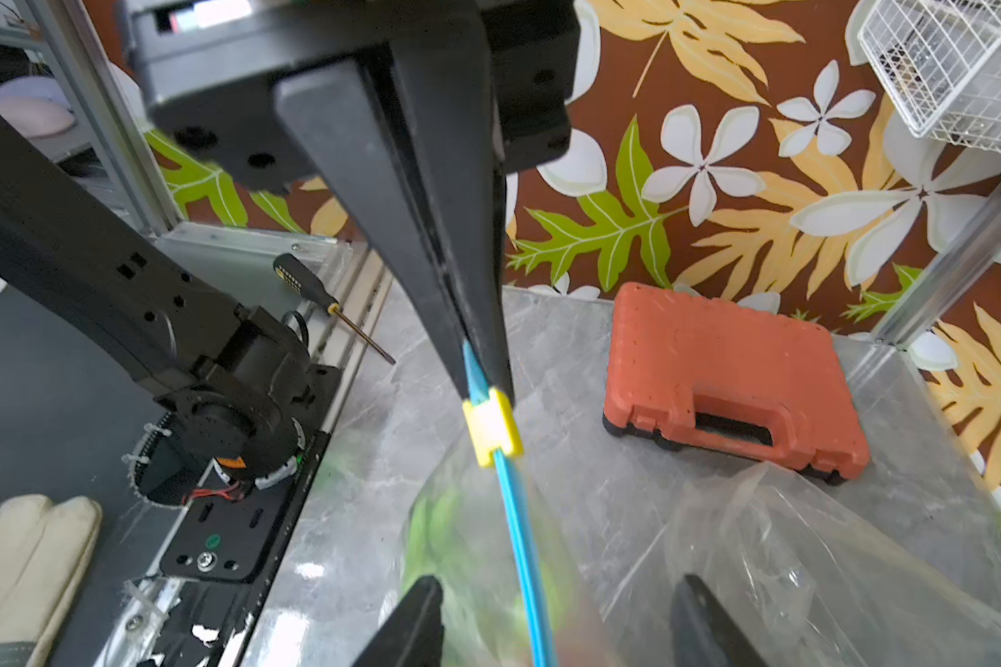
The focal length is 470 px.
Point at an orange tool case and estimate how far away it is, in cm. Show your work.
Pixel: (727, 378)
Opposite edges: (610, 356), (854, 408)
Size in the image = √((854 - 610)² + (408 - 356)²) = 249 px
Actual size ≈ 26.7 cm
Distance = focal length · actual size / size in the image = 470 · 26.7 / 249 = 50.4 cm
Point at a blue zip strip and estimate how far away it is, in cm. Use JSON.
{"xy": [476, 390], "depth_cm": 10.6}
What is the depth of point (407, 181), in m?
0.102
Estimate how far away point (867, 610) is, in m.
0.295
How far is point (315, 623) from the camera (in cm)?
36.0
